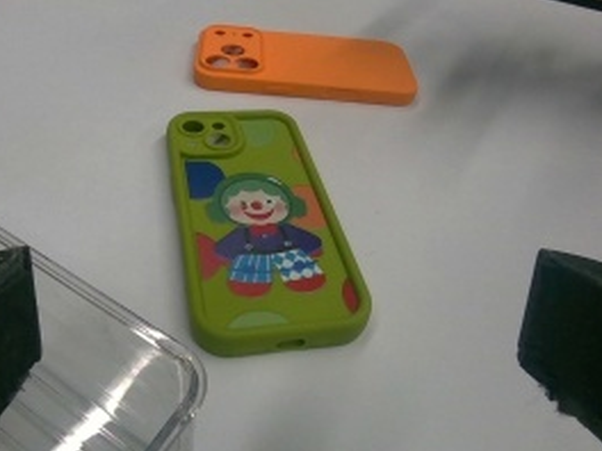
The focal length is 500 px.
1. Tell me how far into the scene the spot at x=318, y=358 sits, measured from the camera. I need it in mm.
approximately 202 mm
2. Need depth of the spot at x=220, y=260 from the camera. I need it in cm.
approximately 21.2 cm
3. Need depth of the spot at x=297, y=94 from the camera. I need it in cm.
approximately 33.4 cm
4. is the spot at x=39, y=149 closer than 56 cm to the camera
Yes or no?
yes
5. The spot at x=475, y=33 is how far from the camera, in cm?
approximately 45.2 cm
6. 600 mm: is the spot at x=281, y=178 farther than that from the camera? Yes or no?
no
